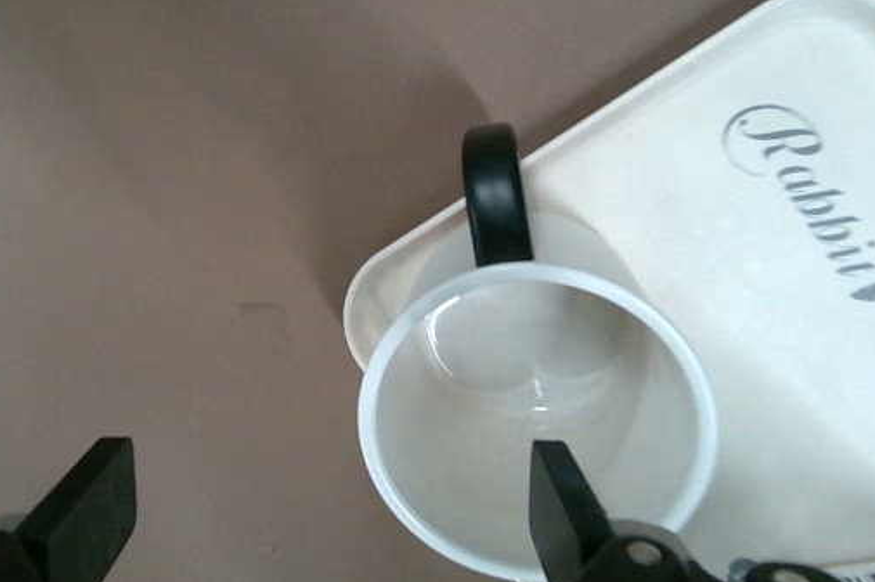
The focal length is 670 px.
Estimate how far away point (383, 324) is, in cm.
26.8
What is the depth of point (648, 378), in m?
0.228
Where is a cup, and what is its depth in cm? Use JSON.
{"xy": [529, 338], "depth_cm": 26.2}
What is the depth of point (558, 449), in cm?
14.4
